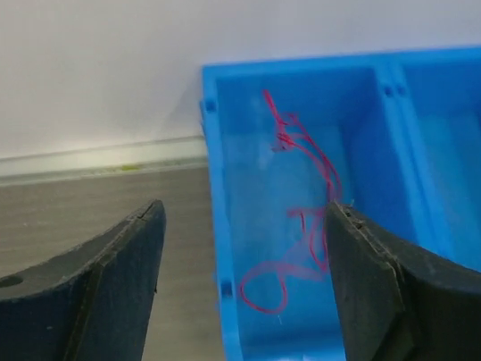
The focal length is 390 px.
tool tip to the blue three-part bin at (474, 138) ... 347 millimeters
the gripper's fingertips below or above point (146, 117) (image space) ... below
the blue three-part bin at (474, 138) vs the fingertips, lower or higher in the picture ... higher
